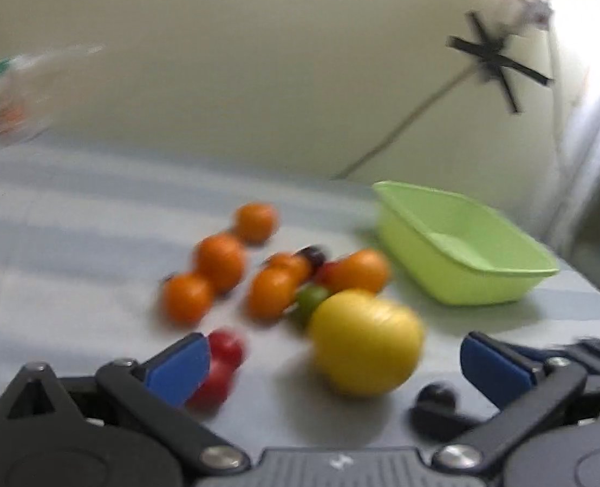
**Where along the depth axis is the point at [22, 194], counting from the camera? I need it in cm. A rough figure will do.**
Approximately 33 centimeters

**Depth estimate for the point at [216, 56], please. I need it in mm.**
Approximately 435 millimeters

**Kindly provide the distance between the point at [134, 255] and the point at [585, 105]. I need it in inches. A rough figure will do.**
Approximately 30 inches

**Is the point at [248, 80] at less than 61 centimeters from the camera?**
Yes

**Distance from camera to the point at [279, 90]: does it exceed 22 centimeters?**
Yes

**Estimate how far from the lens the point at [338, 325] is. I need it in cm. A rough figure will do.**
Approximately 24 centimeters

